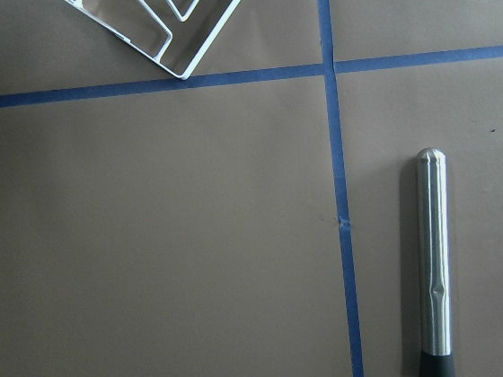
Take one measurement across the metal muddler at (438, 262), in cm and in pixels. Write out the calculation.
Actual size ≈ 2.3 cm
Opposite edges: (420, 262), (448, 262)
Size in the image = 448 − 420 = 28 px
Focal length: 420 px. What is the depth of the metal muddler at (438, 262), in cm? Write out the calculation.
Depth = focal length × actual size / size in the image = 420 × 2.3 / 28 = 34.5 cm
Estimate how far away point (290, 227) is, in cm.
36.0
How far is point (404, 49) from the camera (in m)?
0.354
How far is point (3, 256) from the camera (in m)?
0.355
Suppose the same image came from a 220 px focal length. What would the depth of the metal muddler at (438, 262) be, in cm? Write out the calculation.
Depth = focal length × actual size / size in the image = 220 × 2.3 / 28 = 18.1 cm
